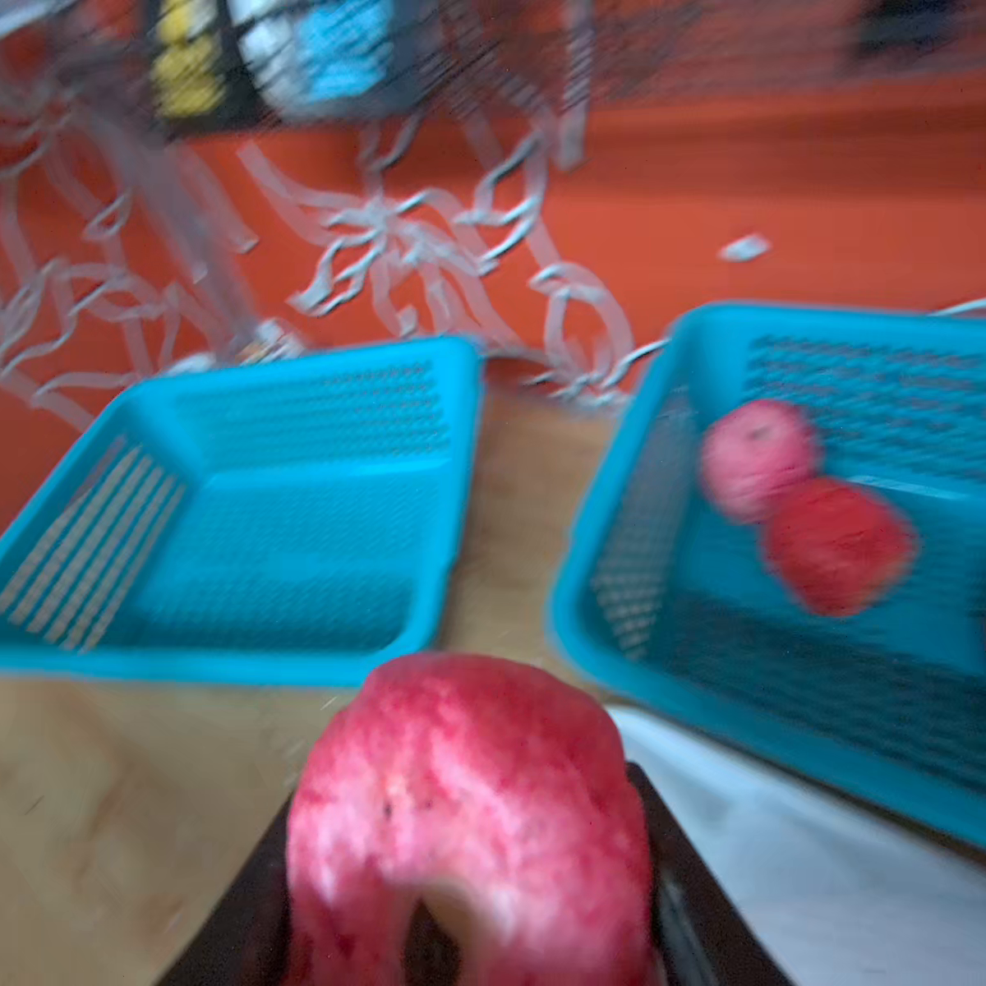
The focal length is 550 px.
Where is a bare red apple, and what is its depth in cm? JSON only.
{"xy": [467, 792], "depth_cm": 6.6}
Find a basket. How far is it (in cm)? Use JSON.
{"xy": [981, 419], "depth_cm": 32.5}
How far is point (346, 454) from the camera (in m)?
0.52
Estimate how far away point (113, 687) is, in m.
0.43
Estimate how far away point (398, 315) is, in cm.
59.6
